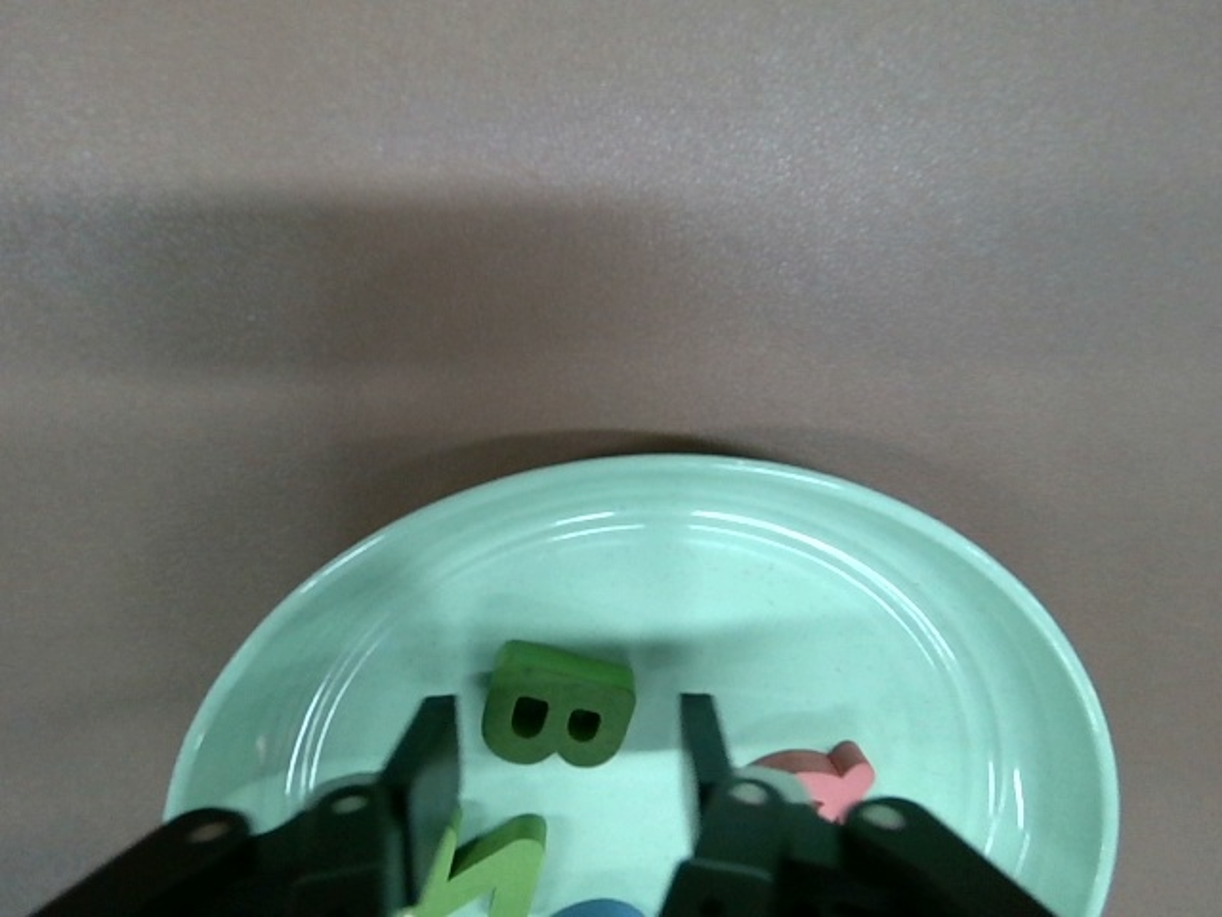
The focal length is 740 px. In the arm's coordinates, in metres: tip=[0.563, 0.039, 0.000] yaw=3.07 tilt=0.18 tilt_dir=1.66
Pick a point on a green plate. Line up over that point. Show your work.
Green plate: at (783, 591)
Where the gripper would land: (566, 730)
Gap right in the picture: about 0.047 m
Gap up in the picture: about 0.033 m
Picture right, in the arm's axes = (cos(yaw), sin(yaw)) = (cos(3.07), sin(3.07)) = (-0.997, 0.072)
Picture up, in the arm's axes = (-sin(yaw), cos(yaw)) = (-0.072, -0.997)
Move = gap right * picture right + gap up * picture up = 0.047 * (-0.997, 0.072) + 0.033 * (-0.072, -0.997) = (-0.049, -0.030) m
Target = tip + move = (0.563, 0.039) + (-0.049, -0.030) = (0.514, 0.009) m
Distance to move = sqrt((-0.049)^2 + (-0.030)^2) = 0.057 m
Lined up before the move (within 0.02 m)? 0.057 >= 0.02, so no
